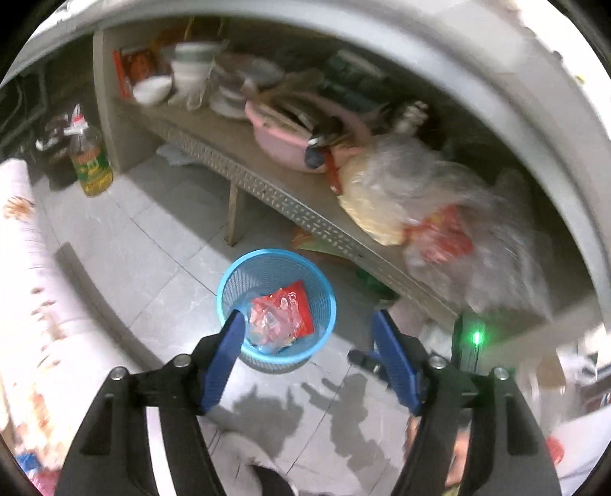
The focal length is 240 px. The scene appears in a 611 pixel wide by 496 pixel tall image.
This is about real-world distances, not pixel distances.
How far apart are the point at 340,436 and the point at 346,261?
543mm

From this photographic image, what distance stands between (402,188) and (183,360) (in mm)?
382

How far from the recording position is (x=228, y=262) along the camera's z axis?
70.5cm

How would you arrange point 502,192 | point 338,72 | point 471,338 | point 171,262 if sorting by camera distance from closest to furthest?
point 471,338 < point 502,192 < point 338,72 < point 171,262

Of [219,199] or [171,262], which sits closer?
[171,262]

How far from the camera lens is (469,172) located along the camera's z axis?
11.84 inches

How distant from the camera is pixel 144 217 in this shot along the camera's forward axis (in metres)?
0.686

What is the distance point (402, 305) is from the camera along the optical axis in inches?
24.46

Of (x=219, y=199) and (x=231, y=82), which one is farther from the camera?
(x=219, y=199)

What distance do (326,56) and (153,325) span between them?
84.5 cm

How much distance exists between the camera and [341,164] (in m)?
0.392

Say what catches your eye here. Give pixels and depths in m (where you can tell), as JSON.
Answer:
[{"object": "pink basin", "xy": [283, 145], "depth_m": 0.384}, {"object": "oil bottle", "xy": [91, 168]}, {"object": "perforated grey shelf", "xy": [268, 191], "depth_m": 0.436}, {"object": "red snack wrapper", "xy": [301, 302], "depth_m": 0.555}, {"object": "blue mesh basket", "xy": [326, 306]}, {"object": "clear plastic bag", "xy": [268, 325]}]

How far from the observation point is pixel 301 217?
1.424 ft

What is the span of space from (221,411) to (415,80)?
0.990 meters

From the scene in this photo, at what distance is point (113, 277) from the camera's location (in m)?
0.548

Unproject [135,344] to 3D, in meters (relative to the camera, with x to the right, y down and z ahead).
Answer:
(-0.465, 0.257, 0.483)

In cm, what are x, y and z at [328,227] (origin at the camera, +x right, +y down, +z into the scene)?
(4.1, -3.7, 41.9)

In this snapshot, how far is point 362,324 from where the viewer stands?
2.364ft
